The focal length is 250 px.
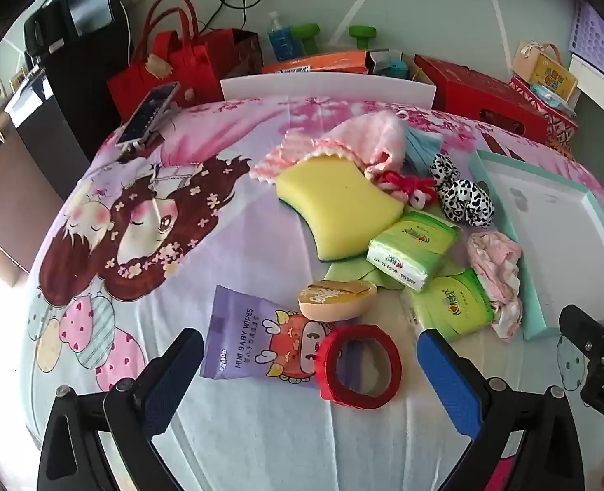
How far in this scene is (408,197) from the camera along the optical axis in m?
0.207

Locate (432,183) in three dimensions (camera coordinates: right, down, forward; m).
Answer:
(0.118, -0.058, 0.205)

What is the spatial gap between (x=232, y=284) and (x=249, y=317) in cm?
4.3

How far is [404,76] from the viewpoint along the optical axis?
1.595 ft

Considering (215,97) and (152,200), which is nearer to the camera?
(152,200)

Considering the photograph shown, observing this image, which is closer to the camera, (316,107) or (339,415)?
(339,415)

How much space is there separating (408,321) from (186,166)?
0.971 feet

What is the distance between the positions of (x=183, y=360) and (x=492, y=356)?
0.207m

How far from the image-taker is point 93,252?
0.725 feet

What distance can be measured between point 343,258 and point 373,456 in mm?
147

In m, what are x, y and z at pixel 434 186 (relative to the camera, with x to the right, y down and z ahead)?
(0.123, -0.057, 0.211)

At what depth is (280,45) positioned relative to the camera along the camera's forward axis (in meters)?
0.515

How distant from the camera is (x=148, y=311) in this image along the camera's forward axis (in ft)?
0.594

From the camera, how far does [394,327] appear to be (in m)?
0.165

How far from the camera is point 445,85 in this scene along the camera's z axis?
0.381 metres

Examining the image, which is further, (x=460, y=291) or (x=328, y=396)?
(x=460, y=291)

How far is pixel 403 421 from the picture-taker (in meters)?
0.126

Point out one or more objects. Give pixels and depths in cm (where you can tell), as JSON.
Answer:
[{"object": "purple wipes pack", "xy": [252, 338], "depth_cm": 14.8}, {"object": "pink knit cloth", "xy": [351, 144], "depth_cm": 21.6}, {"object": "red band", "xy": [361, 367]}, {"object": "orange box", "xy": [322, 62], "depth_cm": 37.9}, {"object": "pink scrunchie", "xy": [497, 278], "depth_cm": 14.5}, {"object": "smartphone", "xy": [149, 115], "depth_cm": 33.9}]
